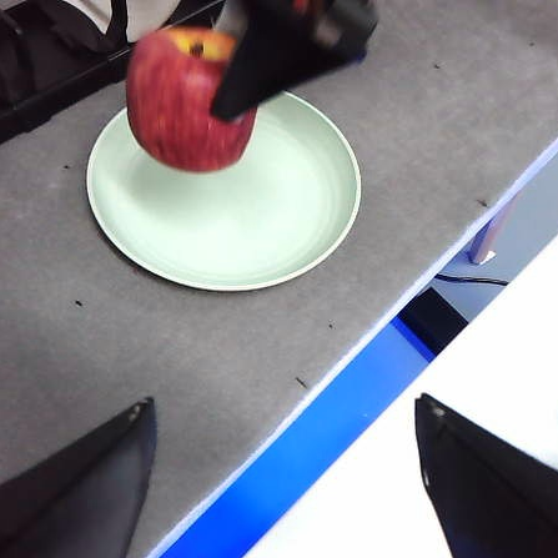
(1) am I lined up on the apple at 179,63 to within 4.4cm
Options: Yes | No
Solution: No
(2) am I lined up on the green plate at 250,225 to within 2.1cm
Options: Yes | No
Solution: No
(3) how far in front of the tool tip is the green plate at 250,225, along the approach
Options: 53cm | 30cm
Solution: 30cm
